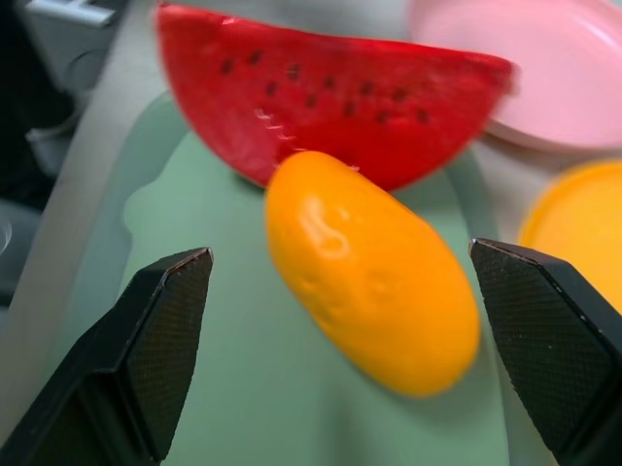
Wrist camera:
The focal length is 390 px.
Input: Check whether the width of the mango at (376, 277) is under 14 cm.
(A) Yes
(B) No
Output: A
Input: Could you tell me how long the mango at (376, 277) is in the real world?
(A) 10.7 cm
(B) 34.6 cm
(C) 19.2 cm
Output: A
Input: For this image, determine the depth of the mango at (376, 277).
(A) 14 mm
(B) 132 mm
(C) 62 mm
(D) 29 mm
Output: B
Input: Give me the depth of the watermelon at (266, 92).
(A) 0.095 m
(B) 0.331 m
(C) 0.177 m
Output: C
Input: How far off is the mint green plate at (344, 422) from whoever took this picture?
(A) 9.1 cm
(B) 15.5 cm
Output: B
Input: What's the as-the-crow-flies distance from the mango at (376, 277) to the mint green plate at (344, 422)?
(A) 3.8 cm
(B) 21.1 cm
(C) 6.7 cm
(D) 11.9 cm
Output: C
